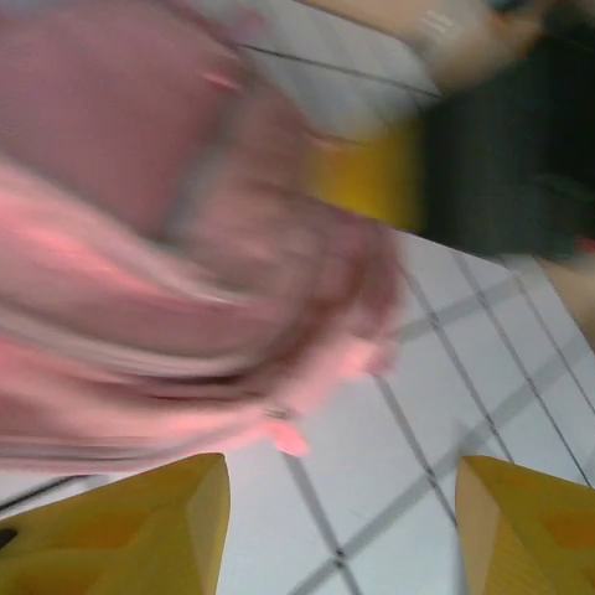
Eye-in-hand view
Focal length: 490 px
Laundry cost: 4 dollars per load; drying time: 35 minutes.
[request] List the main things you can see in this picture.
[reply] Pink fabric, white tiles, yellow gripper fingers, a blurred black and yellow object
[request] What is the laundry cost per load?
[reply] 4 dollars
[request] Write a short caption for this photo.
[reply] A blurry wrist-camera view of crumpled pink fabric on a white tiled surface.
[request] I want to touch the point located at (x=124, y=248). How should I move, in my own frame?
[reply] Left 8.1 centimeters, up 0.8 centimeters, forward 10.5 centimeters.
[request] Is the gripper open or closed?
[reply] Open
